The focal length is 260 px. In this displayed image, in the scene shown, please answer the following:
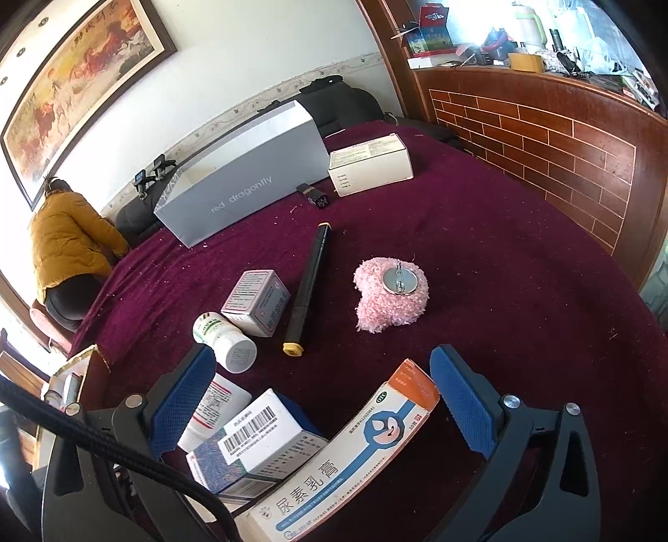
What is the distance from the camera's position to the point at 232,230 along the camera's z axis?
38.5 cm

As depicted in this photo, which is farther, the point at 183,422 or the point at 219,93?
the point at 219,93

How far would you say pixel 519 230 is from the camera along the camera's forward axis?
168 millimetres

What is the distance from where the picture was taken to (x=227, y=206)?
0.37 meters

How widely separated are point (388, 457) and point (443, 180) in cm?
27.6

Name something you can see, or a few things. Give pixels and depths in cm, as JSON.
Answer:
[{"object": "ointment carton", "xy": [347, 455], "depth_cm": 10.2}]

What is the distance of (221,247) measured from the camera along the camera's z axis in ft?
1.18

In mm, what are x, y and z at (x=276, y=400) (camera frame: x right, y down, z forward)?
(-24, 66, 123)

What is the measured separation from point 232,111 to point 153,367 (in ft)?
5.15

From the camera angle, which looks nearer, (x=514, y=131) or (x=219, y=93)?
(x=514, y=131)

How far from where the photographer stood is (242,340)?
17.8 cm

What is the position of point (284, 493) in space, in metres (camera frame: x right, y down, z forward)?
(-0.019, 0.112, 0.095)

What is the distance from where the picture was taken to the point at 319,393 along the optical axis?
0.499 ft

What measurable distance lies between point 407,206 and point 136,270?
564 mm

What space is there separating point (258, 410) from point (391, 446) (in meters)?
0.07

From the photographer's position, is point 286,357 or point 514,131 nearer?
point 286,357

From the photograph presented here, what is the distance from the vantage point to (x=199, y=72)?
1.07 m

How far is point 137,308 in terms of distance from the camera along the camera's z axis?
1.164 ft
